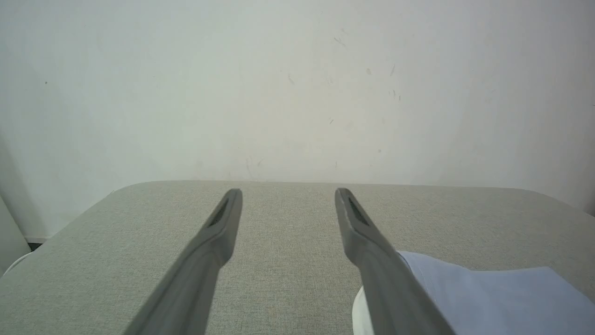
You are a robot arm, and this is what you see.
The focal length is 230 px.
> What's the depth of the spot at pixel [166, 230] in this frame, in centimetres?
Approx. 35.7 cm.
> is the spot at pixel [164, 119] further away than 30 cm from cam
Yes.
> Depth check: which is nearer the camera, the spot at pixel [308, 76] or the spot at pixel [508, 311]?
The spot at pixel [508, 311].
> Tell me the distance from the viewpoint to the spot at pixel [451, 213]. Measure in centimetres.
Approx. 41.3 cm.
